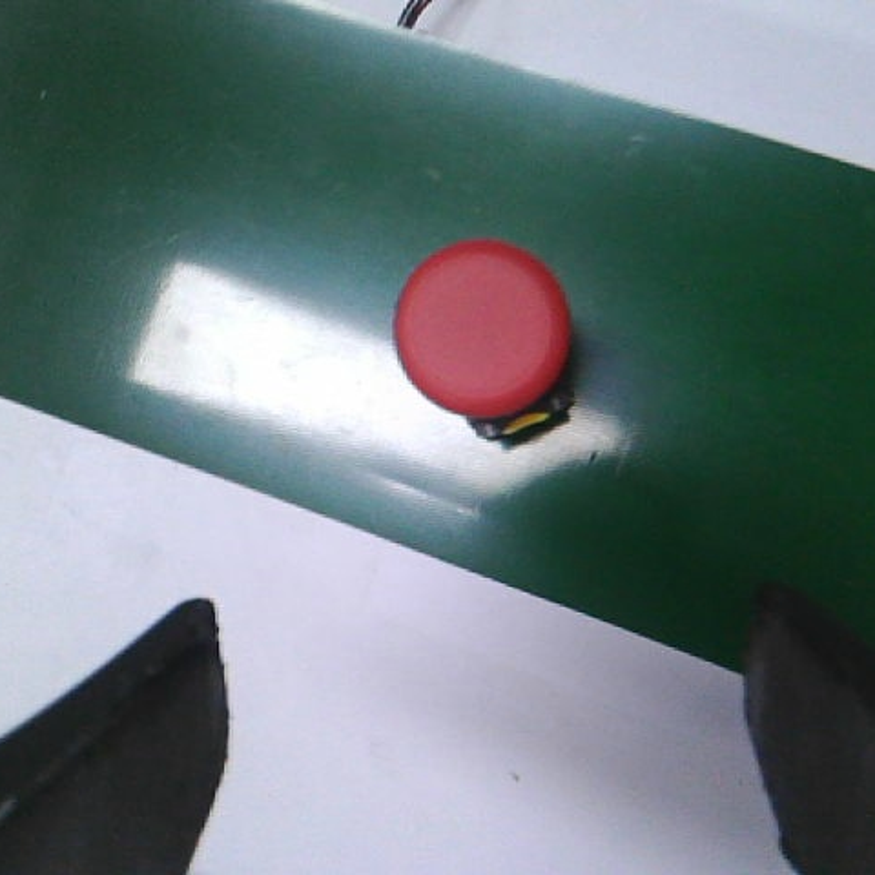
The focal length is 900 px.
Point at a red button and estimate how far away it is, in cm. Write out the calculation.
Location: (480, 323)
Opposite edges: (482, 241), (482, 418)
Size in pixels = 418 - 241 = 177 px
Physical size: about 3.6 cm
Distance = focal length * physical size / size in pixels = 900 * 3.6 / 177 = 18.3 cm
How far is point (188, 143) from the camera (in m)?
0.27
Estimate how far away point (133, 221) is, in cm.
26.9
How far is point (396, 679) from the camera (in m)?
0.32
